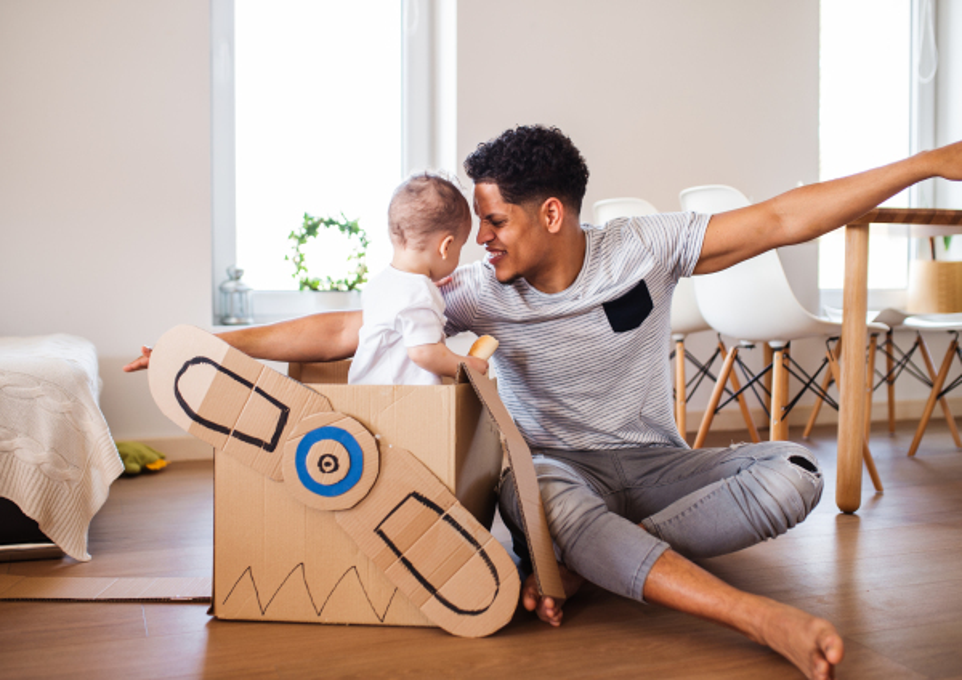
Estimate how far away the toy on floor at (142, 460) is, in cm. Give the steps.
Endpoints: (120, 457), (165, 458)
Physical span ~ 14.5 cm
Apparent span = sqrt((165 - 120)**2 + (458 - 457)**2) = 45 px
Focal length ~ 790 px
Depth = focal length * physical span / apparent span = 790 * 14.5 / 45 = 254.6 cm
